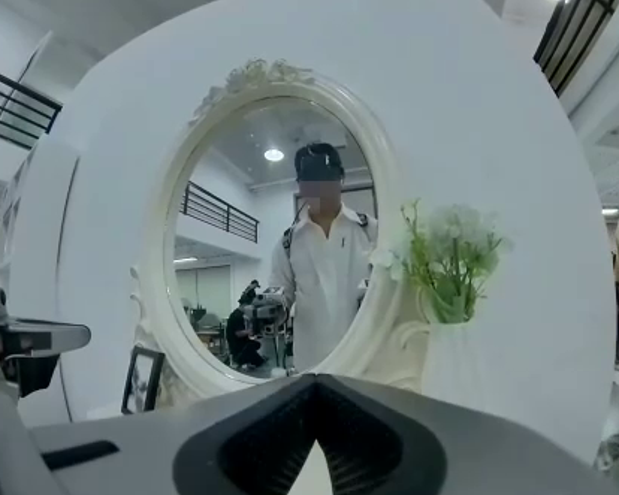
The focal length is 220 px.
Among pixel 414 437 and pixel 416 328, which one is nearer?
pixel 414 437

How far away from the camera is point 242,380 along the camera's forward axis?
360 millimetres

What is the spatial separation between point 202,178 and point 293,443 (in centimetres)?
54.8

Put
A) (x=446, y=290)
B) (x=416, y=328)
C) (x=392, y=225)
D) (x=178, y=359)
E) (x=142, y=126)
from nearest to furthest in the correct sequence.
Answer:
(x=446, y=290)
(x=416, y=328)
(x=392, y=225)
(x=178, y=359)
(x=142, y=126)

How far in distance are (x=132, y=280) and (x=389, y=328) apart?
574 millimetres

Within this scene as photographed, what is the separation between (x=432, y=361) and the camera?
20.0 centimetres

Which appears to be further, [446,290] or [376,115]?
[376,115]

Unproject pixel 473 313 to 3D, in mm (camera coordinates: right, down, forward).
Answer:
(164, 63, 189)

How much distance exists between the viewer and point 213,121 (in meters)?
0.482

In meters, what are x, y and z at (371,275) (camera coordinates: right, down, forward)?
(0.088, 0.040, 0.310)

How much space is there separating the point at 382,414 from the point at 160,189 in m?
0.591

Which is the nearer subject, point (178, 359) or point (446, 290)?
point (446, 290)

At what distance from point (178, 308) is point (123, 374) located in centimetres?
29.9

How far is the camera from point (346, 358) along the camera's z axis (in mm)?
285

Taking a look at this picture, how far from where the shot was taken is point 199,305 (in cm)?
44.1

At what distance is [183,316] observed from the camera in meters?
0.440

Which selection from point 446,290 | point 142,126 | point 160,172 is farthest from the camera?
point 142,126

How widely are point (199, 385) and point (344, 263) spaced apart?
1.115ft

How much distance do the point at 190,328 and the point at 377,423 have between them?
0.477m

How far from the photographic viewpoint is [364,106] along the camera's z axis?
0.353 meters

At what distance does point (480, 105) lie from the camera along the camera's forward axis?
0.324 meters

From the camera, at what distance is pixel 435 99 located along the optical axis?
0.345 m

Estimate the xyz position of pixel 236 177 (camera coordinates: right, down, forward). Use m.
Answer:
(-0.157, -0.154, 0.475)
